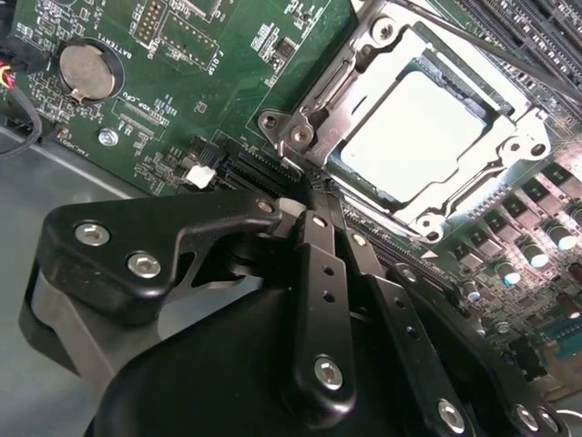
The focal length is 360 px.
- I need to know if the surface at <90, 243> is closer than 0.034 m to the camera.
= no
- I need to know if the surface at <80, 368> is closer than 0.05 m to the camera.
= no
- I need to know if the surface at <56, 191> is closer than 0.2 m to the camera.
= yes
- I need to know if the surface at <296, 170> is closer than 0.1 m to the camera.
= no
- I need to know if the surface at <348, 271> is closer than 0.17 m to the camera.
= yes
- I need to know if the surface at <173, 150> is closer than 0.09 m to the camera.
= no
